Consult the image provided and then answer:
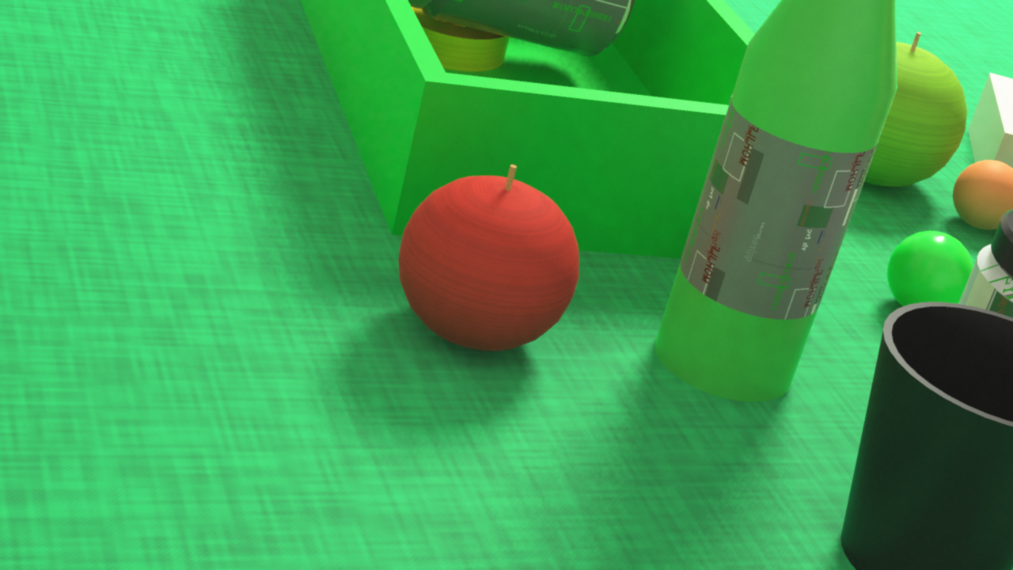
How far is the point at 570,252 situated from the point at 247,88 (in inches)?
10.39

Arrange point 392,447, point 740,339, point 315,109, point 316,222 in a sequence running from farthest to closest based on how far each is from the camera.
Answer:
1. point 315,109
2. point 316,222
3. point 740,339
4. point 392,447

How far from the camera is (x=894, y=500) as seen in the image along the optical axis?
1.991 feet

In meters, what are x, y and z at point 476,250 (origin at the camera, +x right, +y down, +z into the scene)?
(-0.012, -0.013, 0.668)

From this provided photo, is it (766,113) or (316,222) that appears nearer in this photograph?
(766,113)

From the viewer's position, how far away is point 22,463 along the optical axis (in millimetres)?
577

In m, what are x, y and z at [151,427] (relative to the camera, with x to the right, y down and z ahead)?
(-0.124, 0.050, 0.611)

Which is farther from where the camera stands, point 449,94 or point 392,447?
point 449,94

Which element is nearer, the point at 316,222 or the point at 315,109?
the point at 316,222

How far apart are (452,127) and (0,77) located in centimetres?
22.9

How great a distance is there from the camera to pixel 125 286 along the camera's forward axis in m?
0.689

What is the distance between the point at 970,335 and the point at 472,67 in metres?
0.395

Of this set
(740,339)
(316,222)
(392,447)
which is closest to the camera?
(392,447)

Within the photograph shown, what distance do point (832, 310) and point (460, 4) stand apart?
0.260 meters

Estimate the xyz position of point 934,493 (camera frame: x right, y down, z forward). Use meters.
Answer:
(0.145, 0.071, 0.595)

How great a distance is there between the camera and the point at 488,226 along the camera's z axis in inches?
26.39

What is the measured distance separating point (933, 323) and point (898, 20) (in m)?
0.645

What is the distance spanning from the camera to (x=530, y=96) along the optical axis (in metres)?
0.760

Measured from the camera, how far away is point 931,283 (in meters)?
0.806

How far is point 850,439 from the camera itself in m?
0.713

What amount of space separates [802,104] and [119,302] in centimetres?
27.2

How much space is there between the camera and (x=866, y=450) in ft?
2.029

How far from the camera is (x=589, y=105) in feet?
2.526
